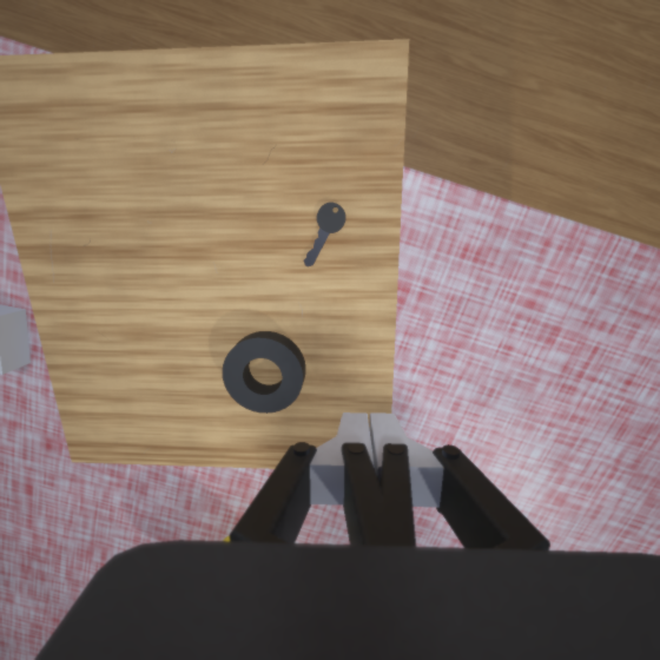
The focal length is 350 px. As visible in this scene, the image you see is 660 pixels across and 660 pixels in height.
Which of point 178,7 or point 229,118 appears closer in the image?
point 229,118

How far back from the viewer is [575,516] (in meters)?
0.323

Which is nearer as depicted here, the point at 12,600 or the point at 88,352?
the point at 88,352

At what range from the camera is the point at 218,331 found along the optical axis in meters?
0.291

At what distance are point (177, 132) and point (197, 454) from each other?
0.889ft

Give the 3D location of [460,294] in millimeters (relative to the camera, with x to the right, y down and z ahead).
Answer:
(102, -28, 271)

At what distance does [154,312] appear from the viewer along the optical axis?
11.39 inches

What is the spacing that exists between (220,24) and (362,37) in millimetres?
387

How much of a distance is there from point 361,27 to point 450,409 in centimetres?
108.0

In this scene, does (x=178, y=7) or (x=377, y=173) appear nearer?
(x=377, y=173)

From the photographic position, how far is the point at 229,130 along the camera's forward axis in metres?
0.247

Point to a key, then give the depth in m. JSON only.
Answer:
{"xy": [327, 228], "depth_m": 0.259}

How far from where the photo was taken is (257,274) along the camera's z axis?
275 mm

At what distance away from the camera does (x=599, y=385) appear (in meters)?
0.286

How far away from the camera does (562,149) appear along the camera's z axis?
981 mm

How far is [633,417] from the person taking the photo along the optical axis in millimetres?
292

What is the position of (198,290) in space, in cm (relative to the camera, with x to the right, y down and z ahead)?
(-10.7, -3.2, 28.2)

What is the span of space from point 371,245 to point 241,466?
0.234m
